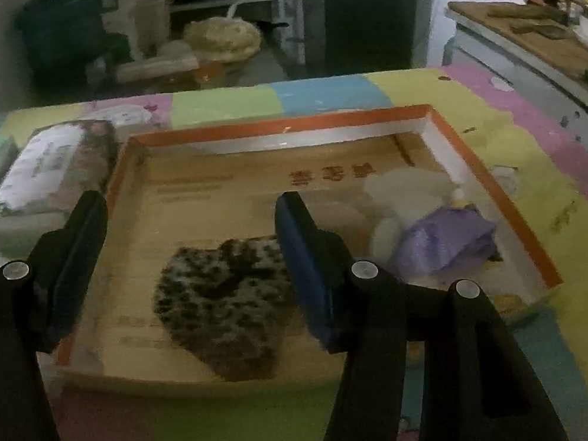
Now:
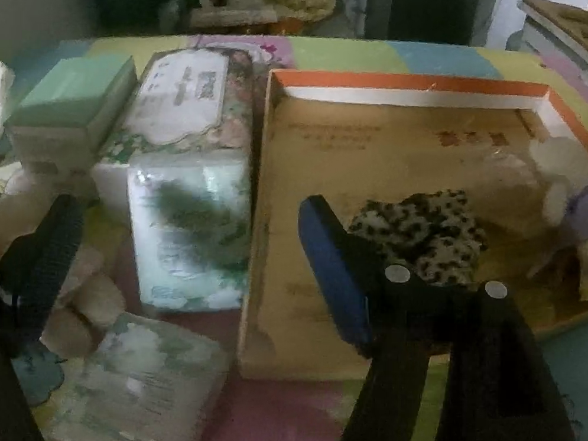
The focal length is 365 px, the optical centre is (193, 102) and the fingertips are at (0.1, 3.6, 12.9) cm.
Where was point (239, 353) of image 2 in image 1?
[69, 367]
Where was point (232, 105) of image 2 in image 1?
[74, 174]
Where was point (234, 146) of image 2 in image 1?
[66, 209]
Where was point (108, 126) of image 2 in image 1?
out of view
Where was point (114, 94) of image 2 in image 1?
out of view
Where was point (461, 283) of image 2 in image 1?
[254, 321]
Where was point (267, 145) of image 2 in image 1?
[124, 201]
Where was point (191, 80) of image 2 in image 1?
[49, 154]
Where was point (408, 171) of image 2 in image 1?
[249, 214]
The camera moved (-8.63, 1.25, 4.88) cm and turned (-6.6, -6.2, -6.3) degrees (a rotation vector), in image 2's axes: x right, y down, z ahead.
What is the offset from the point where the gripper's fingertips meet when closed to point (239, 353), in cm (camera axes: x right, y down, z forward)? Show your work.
Same point in image 1: (69, 367)
Lens distortion: too large to triangulate
Depth by eye ≈ 11.6 cm
Right of the camera ≈ 1.8 cm
Down from the camera ≈ 9.7 cm
Offset = (right, down, depth) − fingertips = (1.8, 9.7, 11.6) − (0.1, 3.6, 12.9) = (1.7, 6.1, -1.3) cm
Would closing now pinch that exact spot? no
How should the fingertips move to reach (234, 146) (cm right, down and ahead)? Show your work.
Same point in image 1: (66, 209)
Lens distortion: too large to triangulate
Depth by eye ≈ 18.8 cm
Right of the camera = (x − centre x) × depth ÷ focal length = (234 − 193) × 18.8 ÷ 365 = 2.1 cm
Down from the camera = (y − centre y) × depth ÷ focal length = (146 − 102) × 18.8 ÷ 365 = 2.3 cm
Offset = (right, down, depth) − fingertips = (2.1, 2.3, 18.8) − (0.1, 3.6, 12.9) = (2.0, -1.3, 5.9) cm
Would closing now pinch that exact spot? no
